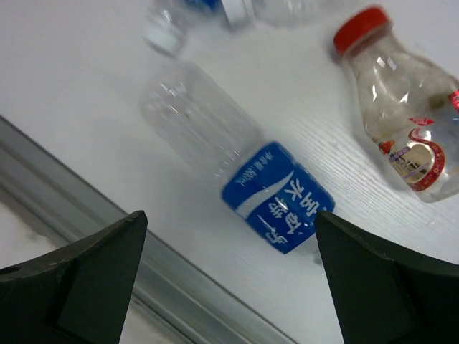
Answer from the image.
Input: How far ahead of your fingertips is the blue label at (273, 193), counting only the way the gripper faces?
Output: 37 millimeters in the pointing direction.
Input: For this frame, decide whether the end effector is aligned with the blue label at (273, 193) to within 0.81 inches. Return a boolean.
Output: False
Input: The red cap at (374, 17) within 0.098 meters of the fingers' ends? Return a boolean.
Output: False
